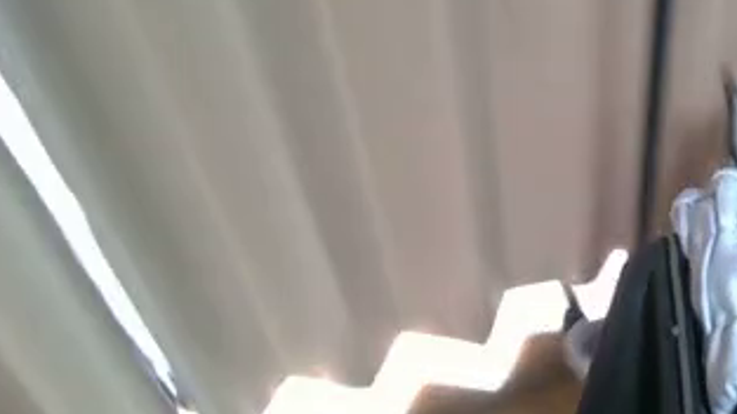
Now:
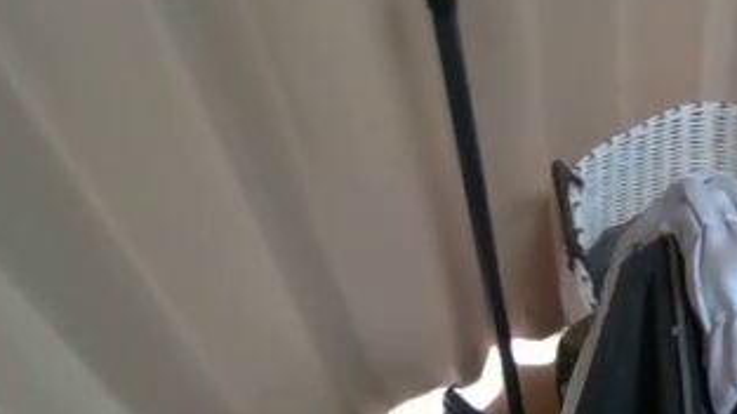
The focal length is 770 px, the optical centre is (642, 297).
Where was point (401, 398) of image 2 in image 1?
[519, 282]
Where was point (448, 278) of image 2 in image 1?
[594, 178]
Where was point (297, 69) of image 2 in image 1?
out of view
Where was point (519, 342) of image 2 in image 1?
hidden
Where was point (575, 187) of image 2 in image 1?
out of view
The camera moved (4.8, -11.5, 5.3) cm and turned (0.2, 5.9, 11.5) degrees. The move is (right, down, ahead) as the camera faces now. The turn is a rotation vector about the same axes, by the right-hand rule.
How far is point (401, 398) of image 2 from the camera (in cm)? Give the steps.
In image 1: (519, 282)
Lens distortion: small
With the camera's turn undone = (519, 282) rotated by (-0.2, -5.9, -11.5) degrees = (436, 318)
Parallax in y = 318 - 398 = -80 px
Pixels from centre = 318 - 297 = 21 px
Depth = (focal length * move down - pixels from centre * move ahead) / parallax = (770 * (-11.5) - 21 * 5.3) / (-80) = (-8855 - 111.3) / (-80) = -8966.3 / (-80) = 112.1 cm
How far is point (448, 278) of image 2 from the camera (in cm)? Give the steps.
In image 1: (594, 178)
Lens distortion: small
With the camera's turn undone = (594, 178) rotated by (-0.2, -5.9, -11.5) degrees = (491, 199)
Parallax in y = 199 - 278 = -79 px
Pixels from centre = 199 - 297 = -98 px
Depth = (focal length * move down - pixels from centre * move ahead) / parallax = (770 * (-11.5) - (-98) * 5.3) / (-79) = (-8855 - (-519.4)) / (-79) = -8335.6 / (-79) = 105.5 cm
